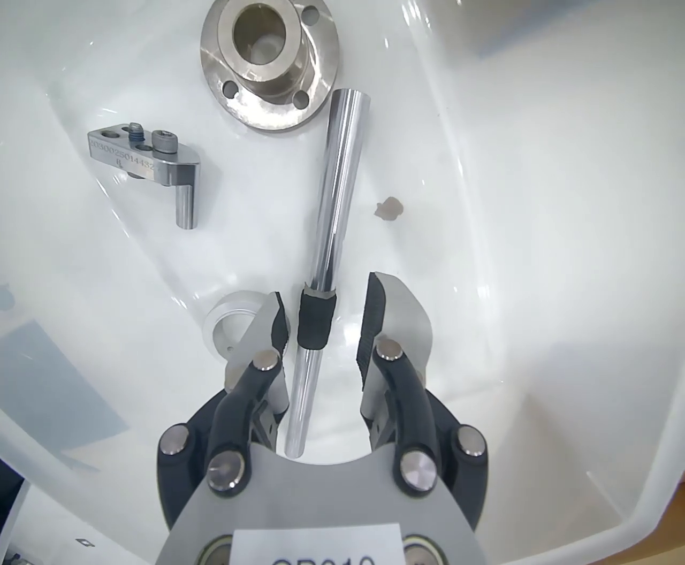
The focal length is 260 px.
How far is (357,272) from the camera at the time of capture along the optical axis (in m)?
0.150

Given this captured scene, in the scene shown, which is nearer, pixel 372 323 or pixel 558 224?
pixel 372 323

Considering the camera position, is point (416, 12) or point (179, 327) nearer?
point (416, 12)

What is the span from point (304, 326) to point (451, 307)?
3.58 inches

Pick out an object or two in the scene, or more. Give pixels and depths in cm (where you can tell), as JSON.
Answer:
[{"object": "bracket", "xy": [144, 155], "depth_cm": 10.2}, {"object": "steel rod", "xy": [337, 186], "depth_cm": 12.7}, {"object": "flange", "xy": [269, 63]}, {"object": "clear tub", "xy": [534, 268]}]

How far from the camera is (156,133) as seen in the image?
108 millimetres

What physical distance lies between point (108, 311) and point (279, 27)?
183 mm

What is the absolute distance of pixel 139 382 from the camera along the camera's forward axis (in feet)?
0.582

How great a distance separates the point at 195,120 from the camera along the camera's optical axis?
0.118 m

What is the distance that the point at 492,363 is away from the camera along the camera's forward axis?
0.175 m

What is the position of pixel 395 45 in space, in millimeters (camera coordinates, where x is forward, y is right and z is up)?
(110, 27, 104)

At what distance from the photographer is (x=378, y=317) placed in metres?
0.098

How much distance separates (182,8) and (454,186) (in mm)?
149

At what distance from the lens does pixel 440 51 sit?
10.9cm

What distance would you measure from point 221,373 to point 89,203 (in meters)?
0.128

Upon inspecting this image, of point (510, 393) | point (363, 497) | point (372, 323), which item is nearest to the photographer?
point (363, 497)

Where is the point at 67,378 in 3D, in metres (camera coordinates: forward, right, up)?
(0.173, -0.192, -0.073)

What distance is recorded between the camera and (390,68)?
0.371ft
